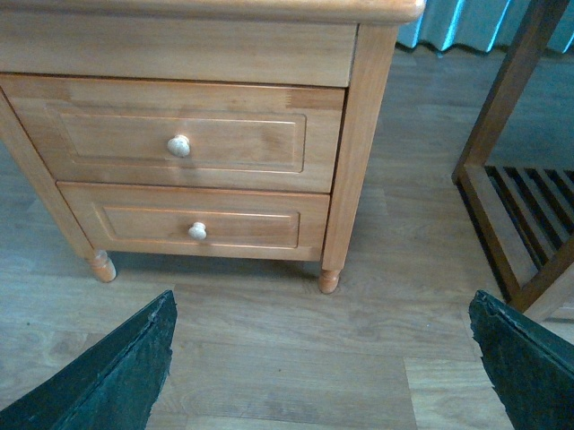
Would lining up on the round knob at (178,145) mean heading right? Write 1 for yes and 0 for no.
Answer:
0
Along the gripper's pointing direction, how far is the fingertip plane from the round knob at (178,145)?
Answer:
319 mm more.
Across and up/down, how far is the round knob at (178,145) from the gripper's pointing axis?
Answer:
You'd move 135 mm to the left and 62 mm down.
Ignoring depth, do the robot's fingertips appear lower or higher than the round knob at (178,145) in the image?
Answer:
In the image, the robot's fingertips appear lower than the round knob at (178,145).
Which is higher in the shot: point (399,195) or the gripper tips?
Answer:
Point (399,195) is higher in the shot.
